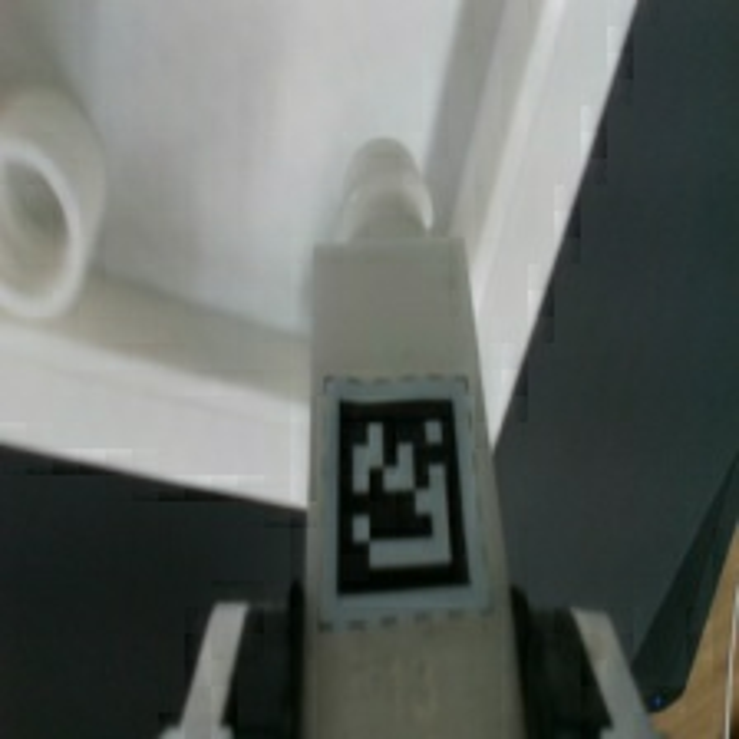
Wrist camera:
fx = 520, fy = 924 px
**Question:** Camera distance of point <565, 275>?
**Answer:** 21.4 centimeters.

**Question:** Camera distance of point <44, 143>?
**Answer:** 14.6 centimeters.

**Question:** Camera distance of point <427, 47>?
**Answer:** 17.3 centimeters.

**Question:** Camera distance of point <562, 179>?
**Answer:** 16.7 centimeters.

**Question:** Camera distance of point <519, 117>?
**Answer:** 15.8 centimeters.

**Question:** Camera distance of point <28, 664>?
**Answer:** 24.0 centimeters.

